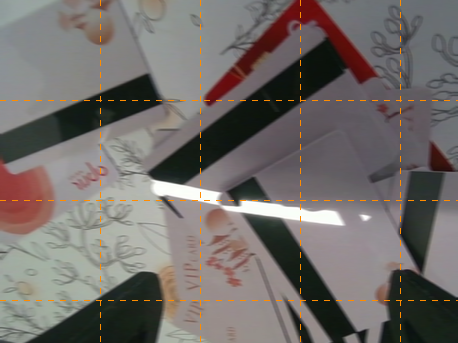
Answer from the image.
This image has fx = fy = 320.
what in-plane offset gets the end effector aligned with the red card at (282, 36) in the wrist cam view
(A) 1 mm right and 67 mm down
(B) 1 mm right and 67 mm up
(B)
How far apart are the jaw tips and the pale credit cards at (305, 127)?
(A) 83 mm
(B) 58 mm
(B)
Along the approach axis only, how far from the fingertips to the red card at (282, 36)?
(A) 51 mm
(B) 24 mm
(A)
